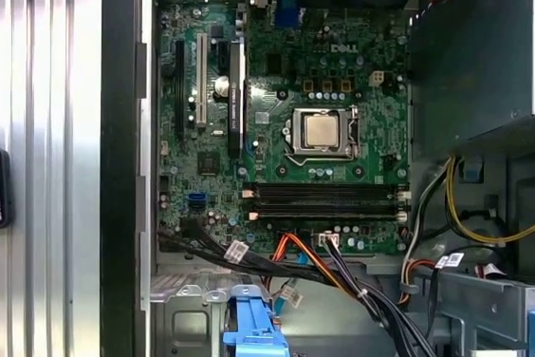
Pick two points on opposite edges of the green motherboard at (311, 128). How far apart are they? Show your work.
Physical size ≈ 24.2 cm
Edges: (159, 128), (407, 128)
Apparent size = 407 − 159 = 248 px
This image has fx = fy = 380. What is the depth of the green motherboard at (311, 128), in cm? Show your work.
Distance from the camera = focal length × physical size ÷ apparent size = 380 × 24.2 ÷ 248 = 37.1 cm
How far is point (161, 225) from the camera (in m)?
0.358
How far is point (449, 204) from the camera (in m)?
0.343
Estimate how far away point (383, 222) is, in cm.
36.7
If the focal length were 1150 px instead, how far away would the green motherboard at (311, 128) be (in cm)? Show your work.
Distance from the camera = focal length × physical size ÷ apparent size = 1150 × 24.2 ÷ 248 = 112.2 cm
